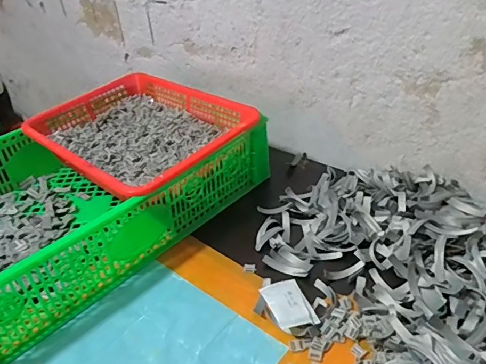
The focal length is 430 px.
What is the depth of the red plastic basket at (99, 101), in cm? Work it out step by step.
Opposite edges: (22, 131), (260, 115)
Physical span ≈ 35.1 cm
Span in the image = √((260 - 22)² + (131 - 115)²) = 239 px
Distance from the camera = focal length · physical span / span in the image = 430 · 35.1 / 239 = 63.2 cm
